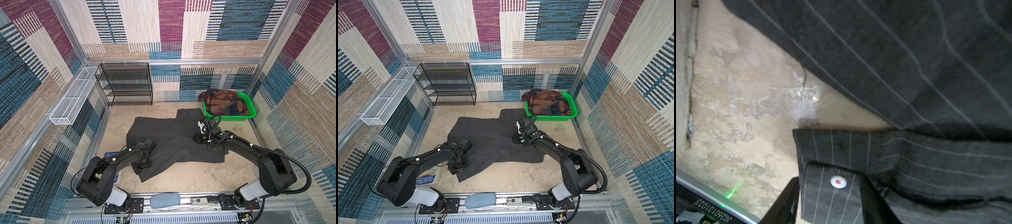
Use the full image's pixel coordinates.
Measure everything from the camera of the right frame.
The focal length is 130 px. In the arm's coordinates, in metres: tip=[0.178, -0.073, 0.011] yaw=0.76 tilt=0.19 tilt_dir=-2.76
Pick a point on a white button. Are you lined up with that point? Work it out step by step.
White button: pixel (838, 181)
Where the gripper would land: (829, 186)
Error right in the picture ~ 0.006 m
Error up in the picture ~ 0.007 m
Picture right, in the arm's axes = (cos(yaw), sin(yaw)) = (cos(0.76), sin(0.76)) = (0.725, 0.689)
Picture up, in the arm's axes = (-sin(yaw), cos(yaw)) = (-0.689, 0.725)
Move = error right * picture right + error up * picture up = 0.006 * (0.725, 0.689) + 0.007 * (-0.689, 0.725) = (0.000, 0.009) m
Target = tip + move = (0.178, -0.073) + (0.000, 0.009) = (0.178, -0.064) m
Length of the move = sqrt(0.000**2 + 0.009**2) = 0.009 m
Lined up (within 0.02 m)? 0.009 < 0.02, so yes
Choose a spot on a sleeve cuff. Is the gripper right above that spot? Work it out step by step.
Sleeve cuff: pixel (832, 146)
Where the gripper would land: (829, 186)
Error right in the picture ~ 0.003 m
Error up in the picture ~ 0.032 m
Picture right, in the arm's axes = (cos(yaw), sin(yaw)) = (cos(0.76), sin(0.76)) = (0.725, 0.689)
Picture up, in the arm's axes = (-sin(yaw), cos(yaw)) = (-0.689, 0.725)
Move = error right * picture right + error up * picture up = 0.003 * (0.725, 0.689) + 0.032 * (-0.689, 0.725) = (-0.020, 0.025) m
Target = tip + move = (0.178, -0.073) + (-0.020, 0.025) = (0.158, -0.048) m
Length of the move = sqrt((-0.020)**2 + 0.025**2) = 0.032 m
Lined up (within 0.02 m)? 0.032 >= 0.02, so no
